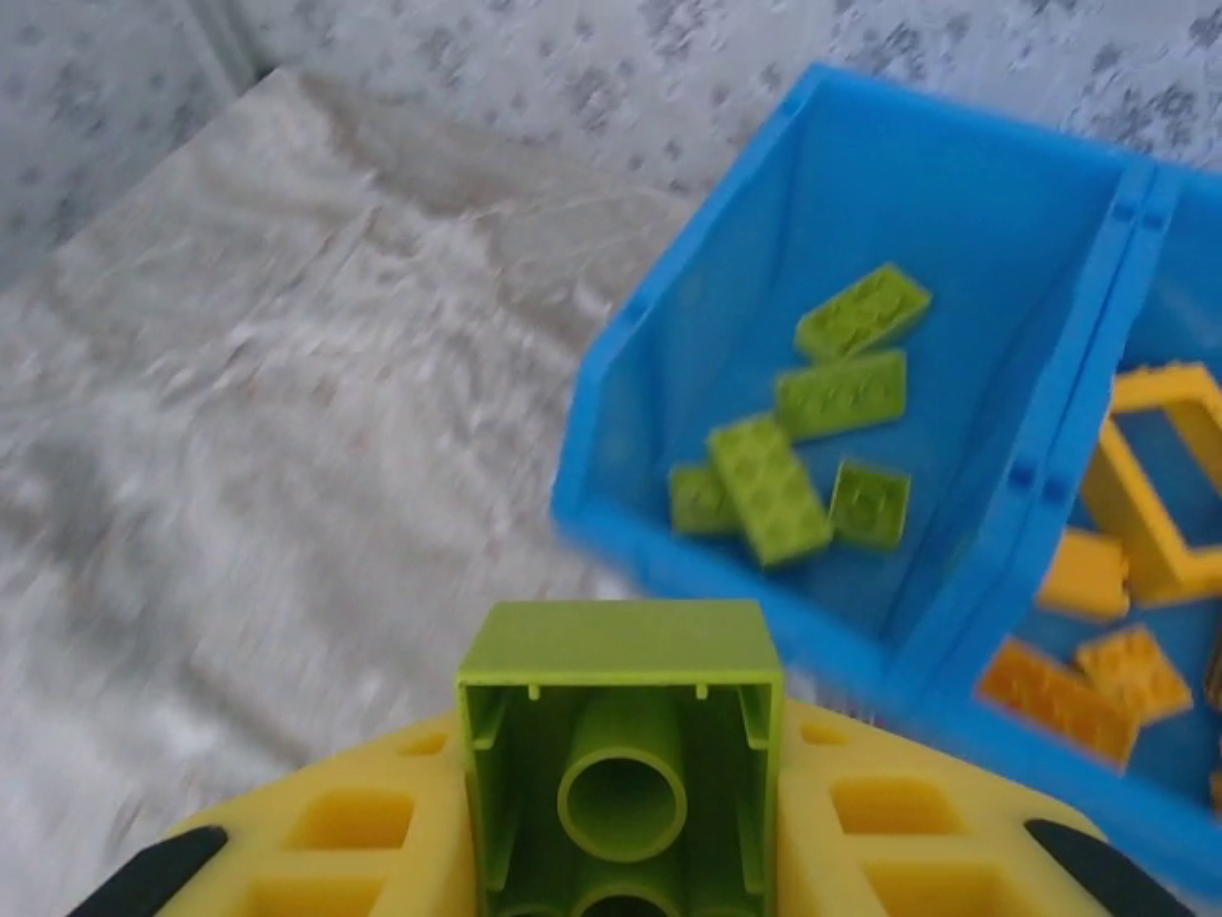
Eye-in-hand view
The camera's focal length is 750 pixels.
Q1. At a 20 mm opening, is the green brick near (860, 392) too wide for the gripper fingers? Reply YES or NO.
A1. YES

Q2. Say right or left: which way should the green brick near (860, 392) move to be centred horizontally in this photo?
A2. Left

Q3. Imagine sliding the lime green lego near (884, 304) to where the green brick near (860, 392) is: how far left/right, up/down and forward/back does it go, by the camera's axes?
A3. Left: 22 mm, down: 48 mm and back: 27 mm

